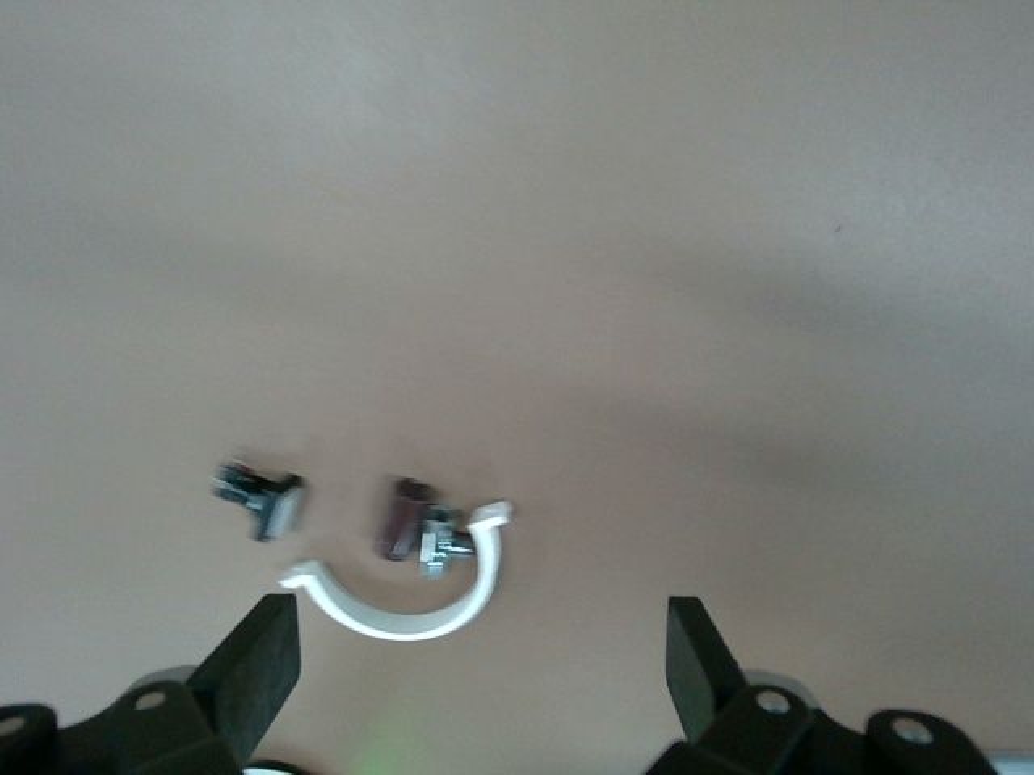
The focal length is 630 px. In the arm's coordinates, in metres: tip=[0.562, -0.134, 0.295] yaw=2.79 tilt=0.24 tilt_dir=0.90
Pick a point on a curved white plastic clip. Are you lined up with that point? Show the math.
Curved white plastic clip: pixel (385, 625)
Going straight down, the gripper lands at: (538, 351)
Error right in the image ≈ -0.132 m
Error up in the image ≈ -0.236 m
Image right, in the arm's axes = (cos(yaw), sin(yaw)) = (cos(2.79), sin(2.79)) = (-0.939, 0.344)
Image up, in the arm's axes = (-sin(yaw), cos(yaw)) = (-0.344, -0.939)
Move = error right × image right + error up × image up = -0.132 × (-0.939, 0.344) + (-0.236) × (-0.344, -0.939) = (0.205, 0.176) m
Target = tip + move = (0.562, -0.134) + (0.205, 0.176) = (0.767, 0.042) m
Distance to move = √(0.205² + 0.176²) = 0.270 m
Lined up (within 0.02 m)? 0.270 ≥ 0.02, so no
